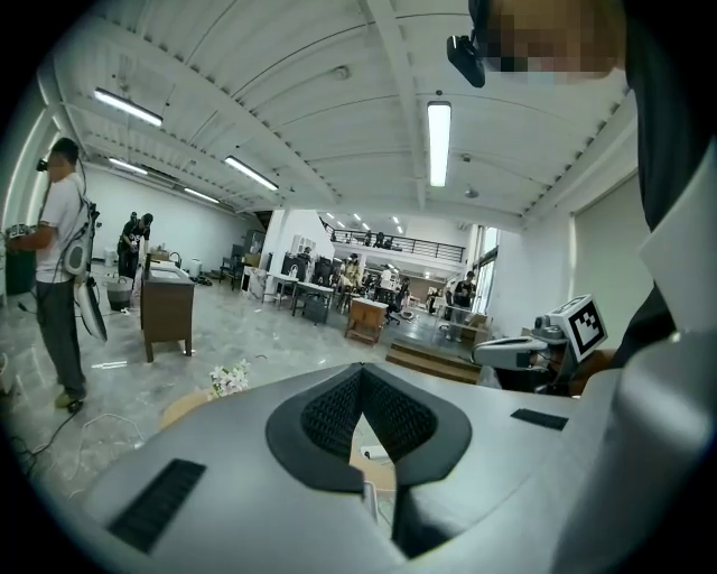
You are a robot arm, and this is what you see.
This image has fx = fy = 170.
Operator: How much distance separates the camera from point (x=397, y=311)? Use centimeters.
Robot: 399 centimeters.
Operator: Could you estimate how far point (x=345, y=305) is from the camera? Use centimeters.
Robot: 435 centimeters.
Operator: Using depth, how far is point (x=345, y=305) from point (x=225, y=155)? Use centimeters.
Robot: 436 centimeters.
